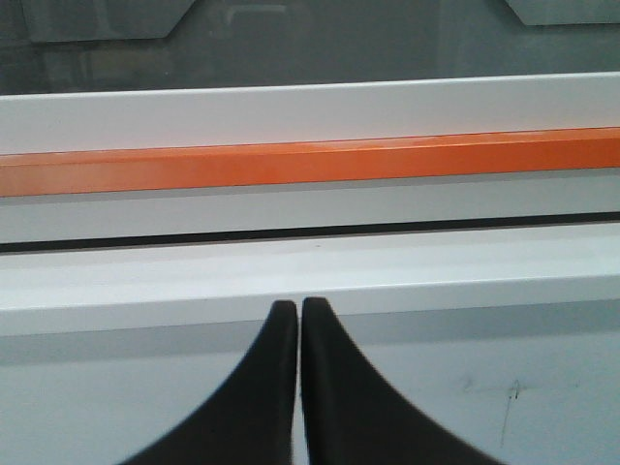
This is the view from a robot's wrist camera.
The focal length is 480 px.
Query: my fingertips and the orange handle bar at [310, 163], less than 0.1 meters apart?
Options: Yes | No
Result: No
